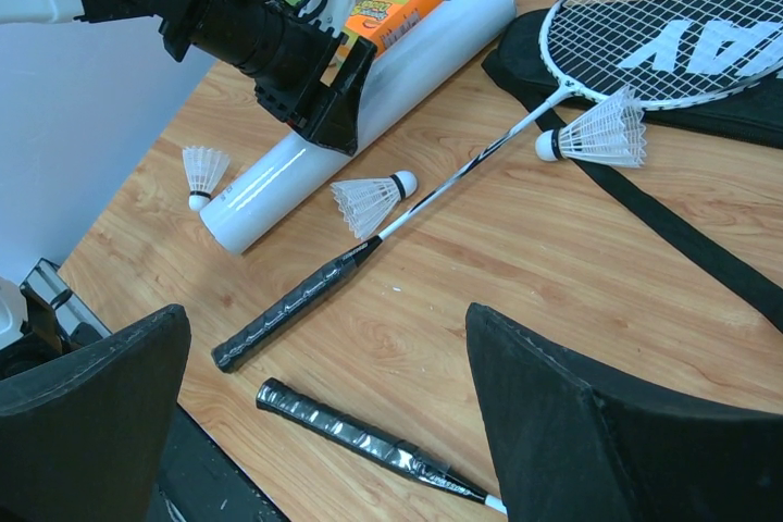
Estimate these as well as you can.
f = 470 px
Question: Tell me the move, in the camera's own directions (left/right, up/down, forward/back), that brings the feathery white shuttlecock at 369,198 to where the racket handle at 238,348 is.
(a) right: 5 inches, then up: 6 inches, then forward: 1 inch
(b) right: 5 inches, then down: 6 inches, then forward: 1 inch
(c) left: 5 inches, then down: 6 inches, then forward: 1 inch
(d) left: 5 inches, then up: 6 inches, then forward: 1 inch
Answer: (c) left: 5 inches, then down: 6 inches, then forward: 1 inch

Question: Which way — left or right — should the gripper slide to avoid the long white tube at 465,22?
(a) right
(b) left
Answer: (b) left

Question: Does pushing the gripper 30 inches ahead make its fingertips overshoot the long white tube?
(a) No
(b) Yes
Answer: (b) Yes

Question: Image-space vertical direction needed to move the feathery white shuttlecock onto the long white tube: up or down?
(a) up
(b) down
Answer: (a) up

